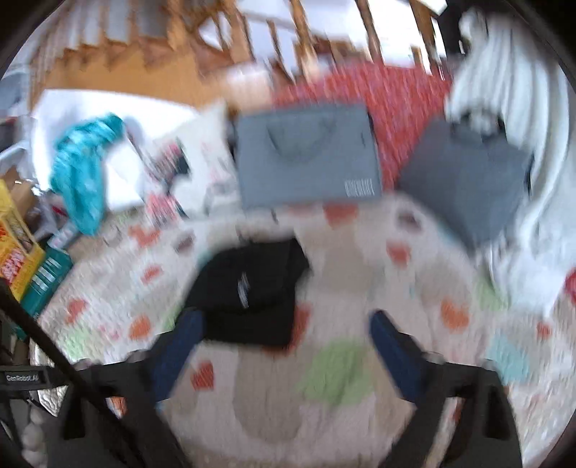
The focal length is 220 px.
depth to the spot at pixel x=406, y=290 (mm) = 309
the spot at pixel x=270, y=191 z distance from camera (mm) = 573
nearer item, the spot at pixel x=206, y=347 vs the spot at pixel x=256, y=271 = spot at pixel x=206, y=347
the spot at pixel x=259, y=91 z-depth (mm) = 623
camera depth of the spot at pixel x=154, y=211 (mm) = 617
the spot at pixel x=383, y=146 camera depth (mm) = 549
